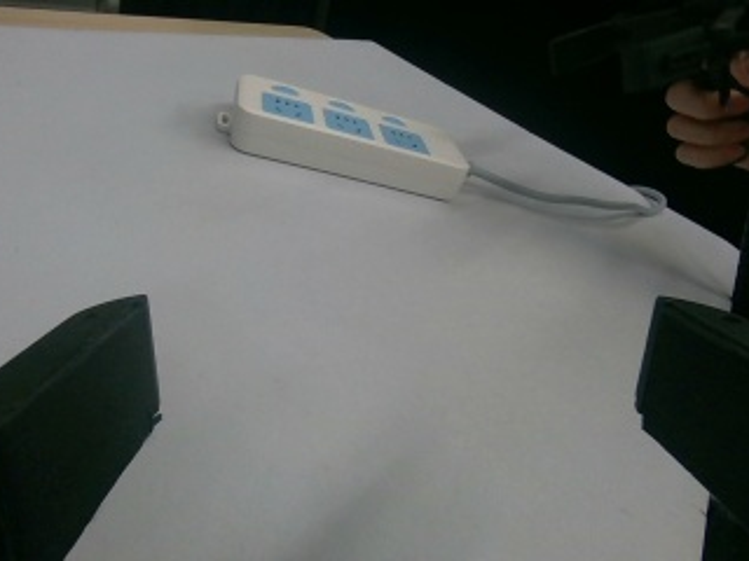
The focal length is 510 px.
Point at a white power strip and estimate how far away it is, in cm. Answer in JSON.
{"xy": [296, 125], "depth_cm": 31.7}
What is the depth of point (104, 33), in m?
0.40
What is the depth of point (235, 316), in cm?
21.7
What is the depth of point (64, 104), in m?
0.30
